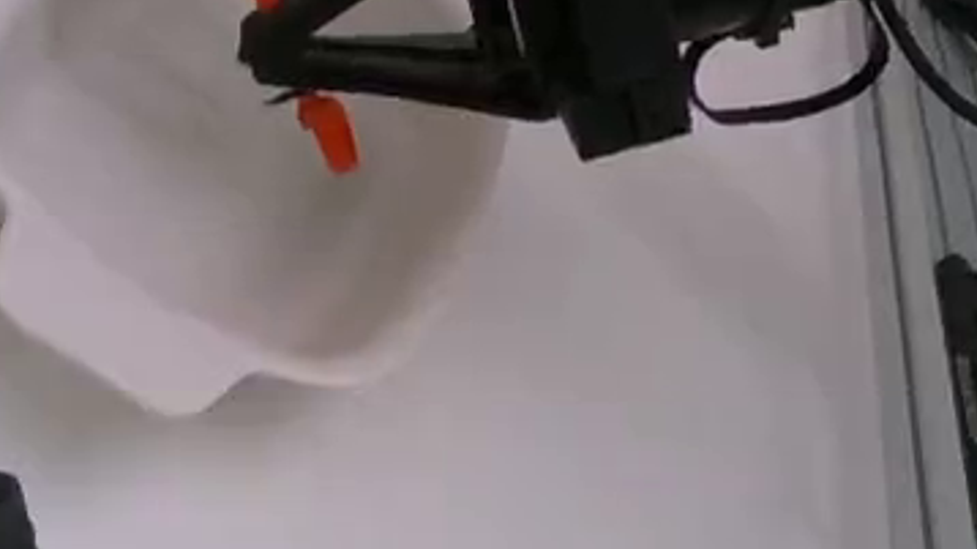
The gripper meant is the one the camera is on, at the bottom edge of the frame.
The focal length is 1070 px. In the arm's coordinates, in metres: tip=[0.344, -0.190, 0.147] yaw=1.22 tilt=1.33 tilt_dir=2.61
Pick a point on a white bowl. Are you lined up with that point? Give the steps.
White bowl: at (69, 296)
Spot straight below the gripper: below the picture
Offset right in the picture: about -0.031 m
Offset up in the picture: about 0.100 m
Picture right, in the arm's axes = (cos(yaw), sin(yaw)) = (cos(1.22), sin(1.22)) = (0.344, 0.939)
Picture up, in the arm's axes = (-sin(yaw), cos(yaw)) = (-0.939, 0.344)
Move = offset right * picture right + offset up * picture up = -0.031 * (0.344, 0.939) + 0.100 * (-0.939, 0.344) = (-0.105, 0.005) m
Target = tip + move = (0.344, -0.190) + (-0.105, 0.005) = (0.239, -0.185) m
Distance to move = sqrt((-0.105)^2 + 0.005^2) = 0.105 m
Lined up (within 0.02 m)? 0.105 >= 0.02, so no
